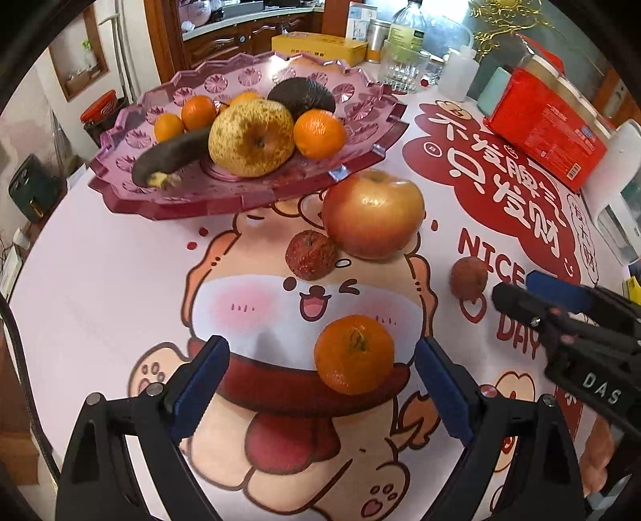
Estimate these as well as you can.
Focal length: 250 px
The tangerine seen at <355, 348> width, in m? Approximately 0.043 meters.
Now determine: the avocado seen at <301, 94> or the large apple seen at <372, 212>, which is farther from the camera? The avocado.
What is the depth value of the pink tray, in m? Approximately 0.183 meters.
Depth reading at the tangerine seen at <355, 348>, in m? Approximately 0.119 meters.
